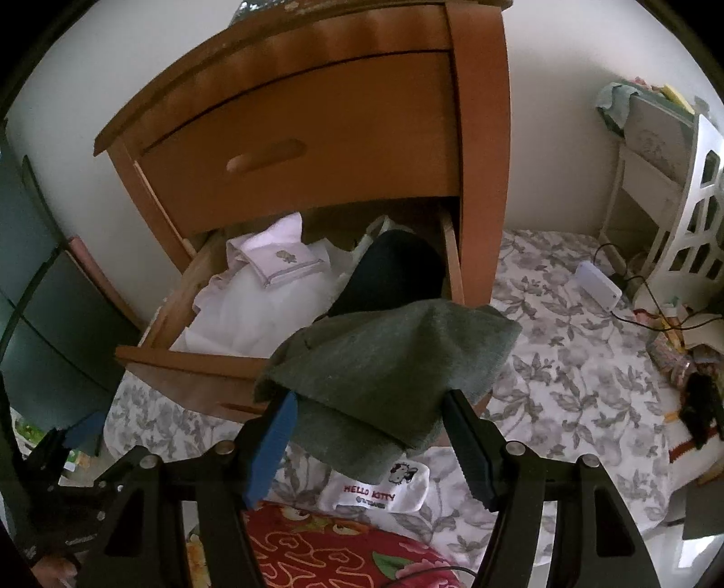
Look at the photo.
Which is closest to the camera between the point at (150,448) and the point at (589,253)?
point at (150,448)
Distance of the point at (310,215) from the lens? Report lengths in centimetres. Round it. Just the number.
41
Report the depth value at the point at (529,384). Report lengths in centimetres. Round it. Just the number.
38
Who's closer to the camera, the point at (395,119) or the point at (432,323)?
point at (432,323)
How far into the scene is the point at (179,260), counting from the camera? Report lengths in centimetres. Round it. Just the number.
36
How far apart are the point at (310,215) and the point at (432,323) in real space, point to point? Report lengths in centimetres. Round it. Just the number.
35
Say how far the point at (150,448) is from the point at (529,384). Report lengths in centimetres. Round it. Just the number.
75
